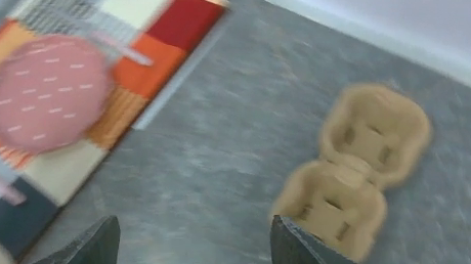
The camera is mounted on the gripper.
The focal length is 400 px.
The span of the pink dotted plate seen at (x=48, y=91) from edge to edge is 19.2 cm.
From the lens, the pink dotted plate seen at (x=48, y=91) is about 58.9 cm away.
